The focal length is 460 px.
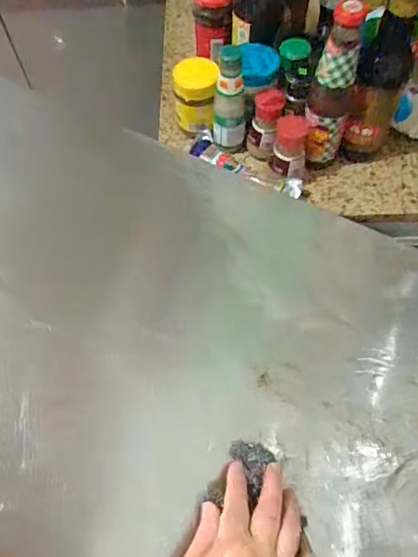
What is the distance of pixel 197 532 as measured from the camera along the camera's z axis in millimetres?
384

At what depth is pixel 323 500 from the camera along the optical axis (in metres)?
0.442

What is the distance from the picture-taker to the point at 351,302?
55.0 cm

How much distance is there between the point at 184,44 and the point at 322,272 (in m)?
0.496

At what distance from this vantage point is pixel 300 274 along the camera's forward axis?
541 mm

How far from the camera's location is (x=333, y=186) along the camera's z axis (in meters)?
0.637

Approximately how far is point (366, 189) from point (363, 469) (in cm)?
36.5

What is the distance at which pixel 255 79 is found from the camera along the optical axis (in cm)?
62.2

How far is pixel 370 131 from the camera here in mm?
616

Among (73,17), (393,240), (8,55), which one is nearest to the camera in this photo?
(393,240)

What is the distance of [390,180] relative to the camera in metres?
0.642

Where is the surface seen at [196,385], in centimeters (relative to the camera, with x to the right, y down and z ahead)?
(-1.5, 12.8, 55.3)

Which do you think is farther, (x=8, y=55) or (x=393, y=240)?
(x=8, y=55)

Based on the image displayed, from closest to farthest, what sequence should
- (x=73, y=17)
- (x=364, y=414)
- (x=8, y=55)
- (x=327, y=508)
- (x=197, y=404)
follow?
(x=327, y=508)
(x=364, y=414)
(x=197, y=404)
(x=73, y=17)
(x=8, y=55)

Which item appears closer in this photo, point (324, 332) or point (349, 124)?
point (324, 332)

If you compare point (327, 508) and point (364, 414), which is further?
point (364, 414)

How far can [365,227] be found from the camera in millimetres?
631

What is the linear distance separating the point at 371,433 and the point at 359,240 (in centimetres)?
25.3

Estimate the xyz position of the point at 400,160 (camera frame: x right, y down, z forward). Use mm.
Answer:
(274, -168, 664)

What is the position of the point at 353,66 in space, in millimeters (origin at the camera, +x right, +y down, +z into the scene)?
(162, -238, 525)

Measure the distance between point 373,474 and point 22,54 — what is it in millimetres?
1299

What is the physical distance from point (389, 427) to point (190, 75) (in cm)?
51.5

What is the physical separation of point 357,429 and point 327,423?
35 mm
